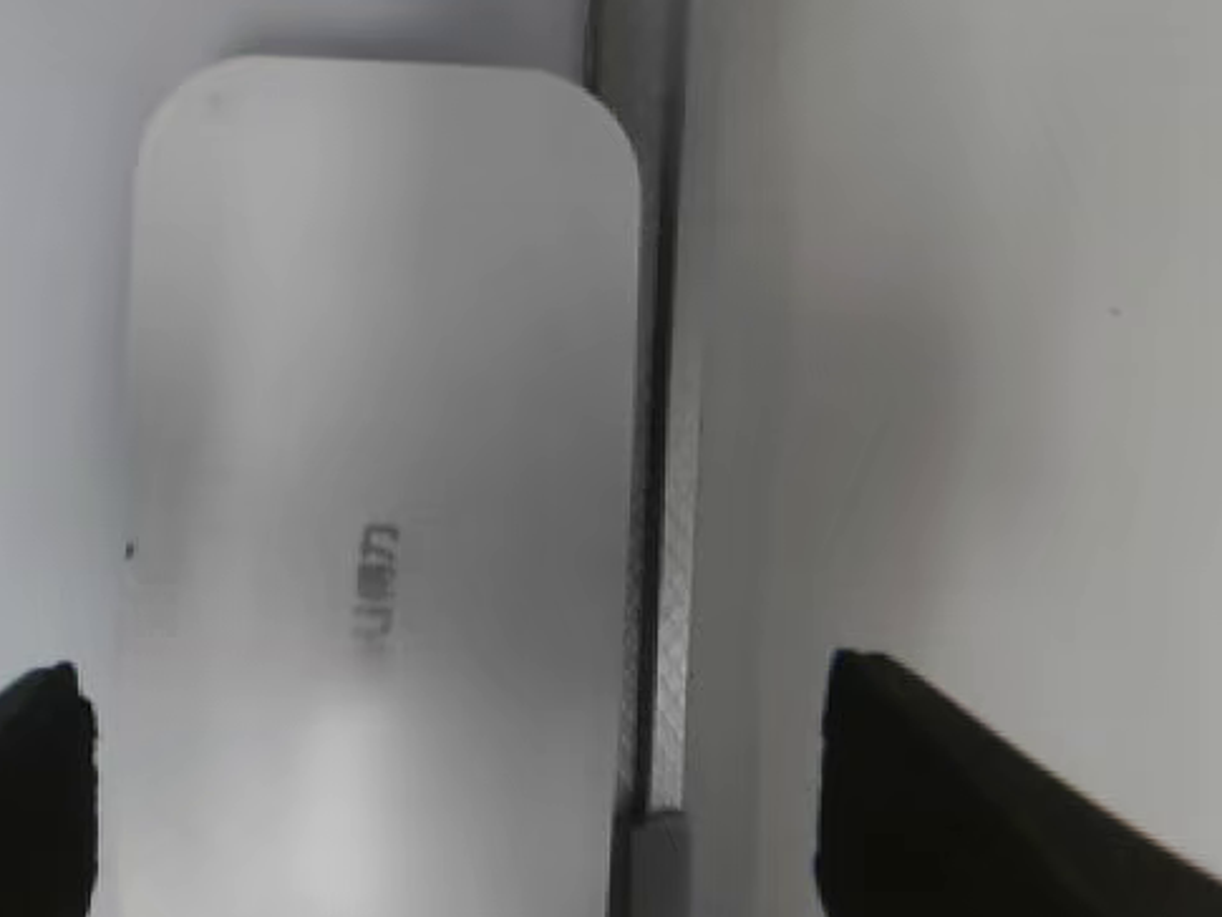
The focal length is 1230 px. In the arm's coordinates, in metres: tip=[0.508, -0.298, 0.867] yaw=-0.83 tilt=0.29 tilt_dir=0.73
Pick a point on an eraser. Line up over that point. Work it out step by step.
Eraser: at (374, 580)
Going straight down, the gripper lands at: (449, 655)
Error right in the picture ≈ -0.010 m
Error up in the picture ≈ 0.009 m
Picture right, in the arm's axes = (cos(yaw), sin(yaw)) = (cos(-0.83), sin(-0.83)) = (0.675, -0.738)
Picture up, in the arm's axes = (-sin(yaw), cos(yaw)) = (0.738, 0.675)
Move = error right * picture right + error up * picture up = -0.010 * (0.675, -0.738) + 0.009 * (0.738, 0.675) = (0.000, 0.013) m
Target = tip + move = (0.508, -0.298) + (0.000, 0.013) = (0.508, -0.285) m
Distance to move = sqrt(0.000^2 + 0.013^2) = 0.013 m
Lined up before the move (within 0.02 m)? 0.013 < 0.02, so yes
